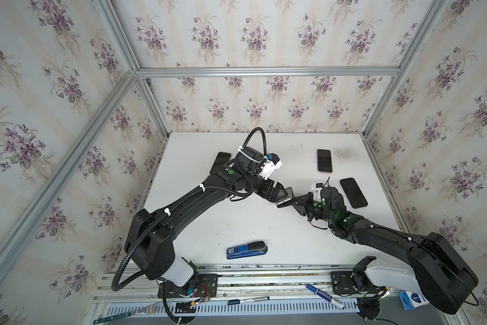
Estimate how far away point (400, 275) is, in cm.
52.8
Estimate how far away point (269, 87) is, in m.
1.103
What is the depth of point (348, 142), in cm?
125.0
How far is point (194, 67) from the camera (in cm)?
101.8
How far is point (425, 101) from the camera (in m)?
0.872
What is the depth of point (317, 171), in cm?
107.2
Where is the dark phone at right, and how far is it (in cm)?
(323, 156), 113.7 cm
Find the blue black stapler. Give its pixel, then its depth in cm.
(254, 248), 78.1 cm
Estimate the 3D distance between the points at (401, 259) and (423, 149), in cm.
59.3
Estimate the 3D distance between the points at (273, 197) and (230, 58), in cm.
69.1
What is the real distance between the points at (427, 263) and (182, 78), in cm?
113.9
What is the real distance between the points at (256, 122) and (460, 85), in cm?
87.8
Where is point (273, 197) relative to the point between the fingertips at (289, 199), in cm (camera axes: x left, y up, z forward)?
7.5, 4.4, -17.2
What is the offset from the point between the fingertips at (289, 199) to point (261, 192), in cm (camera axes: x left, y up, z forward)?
11.3, 5.7, -15.4
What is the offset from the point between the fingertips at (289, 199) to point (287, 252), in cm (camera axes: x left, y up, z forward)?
0.9, -20.1, -1.8
